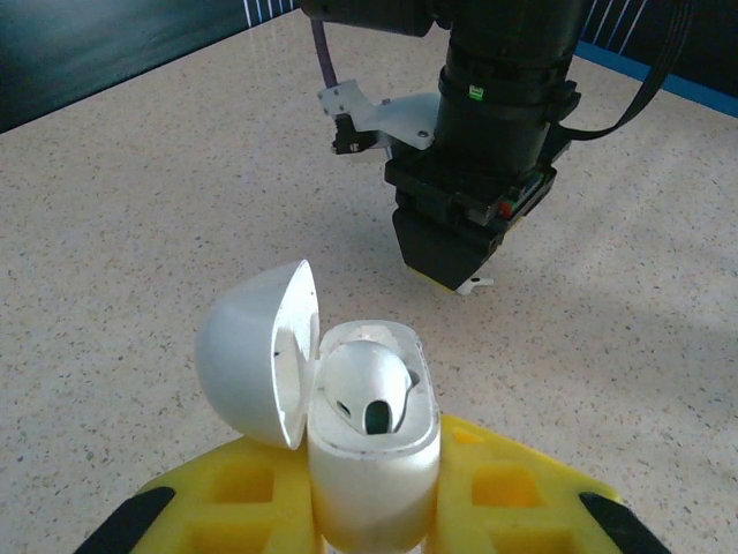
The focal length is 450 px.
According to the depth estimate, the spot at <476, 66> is 20cm from the camera.
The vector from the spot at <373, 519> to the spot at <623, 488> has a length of 26cm.
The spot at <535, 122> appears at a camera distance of 21cm.
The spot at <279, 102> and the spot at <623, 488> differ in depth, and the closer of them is the spot at <623, 488>.
